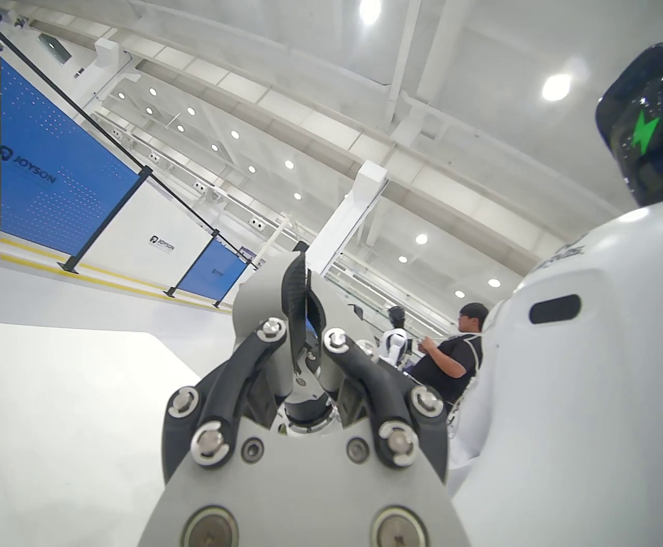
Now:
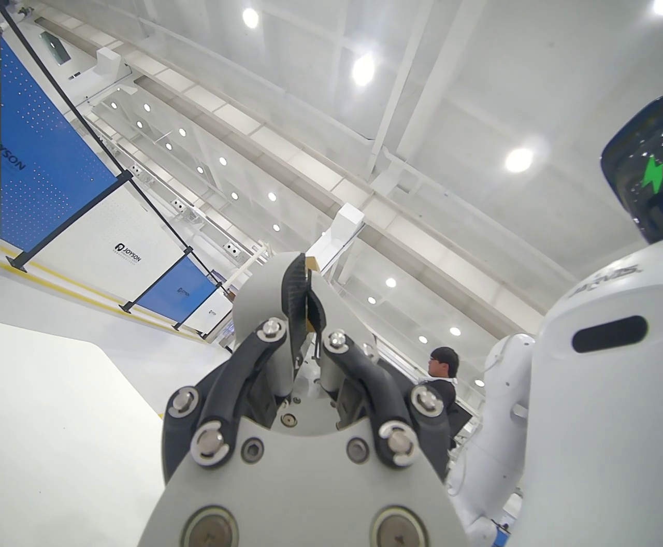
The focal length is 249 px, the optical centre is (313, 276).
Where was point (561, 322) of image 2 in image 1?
[522, 296]
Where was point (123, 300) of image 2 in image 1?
[165, 286]
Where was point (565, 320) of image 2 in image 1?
[525, 294]
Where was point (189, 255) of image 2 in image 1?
[217, 237]
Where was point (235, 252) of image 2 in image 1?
[260, 226]
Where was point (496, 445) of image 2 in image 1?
[489, 401]
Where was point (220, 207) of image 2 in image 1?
[240, 183]
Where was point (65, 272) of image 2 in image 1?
[112, 266]
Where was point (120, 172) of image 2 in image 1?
[139, 168]
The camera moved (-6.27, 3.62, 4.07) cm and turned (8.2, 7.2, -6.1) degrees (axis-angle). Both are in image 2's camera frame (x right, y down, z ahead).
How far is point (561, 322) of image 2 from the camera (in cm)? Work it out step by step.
Match in image 1: (522, 296)
Lens distortion: too large to triangulate
Estimated depth ≈ 24.1 cm
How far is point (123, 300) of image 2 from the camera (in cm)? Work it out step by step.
Match in image 1: (165, 286)
Lens distortion: too large to triangulate
Estimated depth ≈ 293.4 cm
